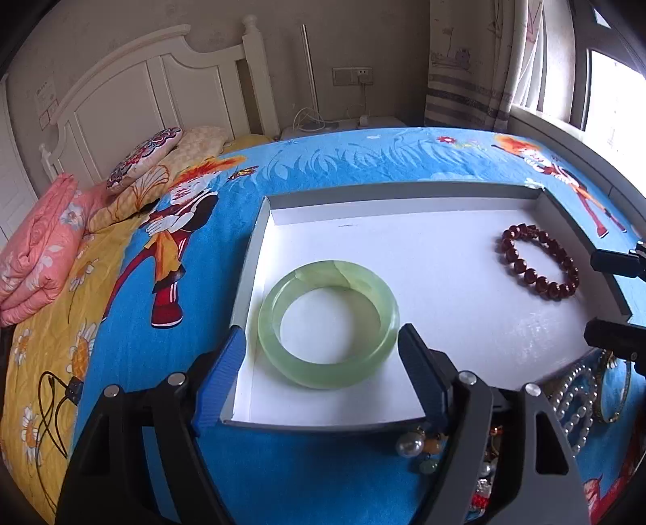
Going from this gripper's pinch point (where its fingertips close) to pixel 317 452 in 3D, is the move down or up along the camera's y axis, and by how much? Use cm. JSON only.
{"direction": "down", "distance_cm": 5.8}

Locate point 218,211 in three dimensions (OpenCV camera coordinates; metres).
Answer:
(-0.115, -0.060, 0.256)

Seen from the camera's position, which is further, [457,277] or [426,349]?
[457,277]

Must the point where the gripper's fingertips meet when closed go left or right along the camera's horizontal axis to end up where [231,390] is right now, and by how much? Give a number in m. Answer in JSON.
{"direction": "left", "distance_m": 0.043}

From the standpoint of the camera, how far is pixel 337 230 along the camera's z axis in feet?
0.67

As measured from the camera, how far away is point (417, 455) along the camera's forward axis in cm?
9.0

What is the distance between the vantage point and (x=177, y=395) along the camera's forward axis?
2.48 inches

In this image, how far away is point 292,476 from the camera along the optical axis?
0.297 feet

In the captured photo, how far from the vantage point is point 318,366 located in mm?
113

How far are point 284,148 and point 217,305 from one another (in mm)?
294

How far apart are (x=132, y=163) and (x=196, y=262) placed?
76.5 cm

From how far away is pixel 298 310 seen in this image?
156mm

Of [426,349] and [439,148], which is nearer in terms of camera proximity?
[426,349]

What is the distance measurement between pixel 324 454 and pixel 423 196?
0.20 m

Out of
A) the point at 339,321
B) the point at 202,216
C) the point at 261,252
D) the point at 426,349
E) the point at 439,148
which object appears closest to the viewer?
the point at 426,349

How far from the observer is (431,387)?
0.08 meters

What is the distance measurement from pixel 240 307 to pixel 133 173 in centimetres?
84.5

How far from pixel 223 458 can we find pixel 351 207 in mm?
205

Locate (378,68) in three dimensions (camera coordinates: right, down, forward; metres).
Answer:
(0.242, -0.844, 0.804)

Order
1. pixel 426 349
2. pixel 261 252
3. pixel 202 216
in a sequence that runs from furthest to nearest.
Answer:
pixel 202 216 → pixel 261 252 → pixel 426 349

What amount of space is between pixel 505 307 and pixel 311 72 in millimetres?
1018

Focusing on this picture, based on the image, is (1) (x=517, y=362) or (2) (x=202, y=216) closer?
(1) (x=517, y=362)

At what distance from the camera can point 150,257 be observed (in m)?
0.22

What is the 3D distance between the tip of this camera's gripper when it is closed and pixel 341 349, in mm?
17

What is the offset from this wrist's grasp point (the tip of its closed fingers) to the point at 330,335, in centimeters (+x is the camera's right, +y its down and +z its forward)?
(0.5, 0.6, 1.2)

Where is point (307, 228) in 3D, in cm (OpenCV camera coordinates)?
(-1.3, -3.1, 21.0)

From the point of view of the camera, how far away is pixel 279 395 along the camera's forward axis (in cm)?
12.0
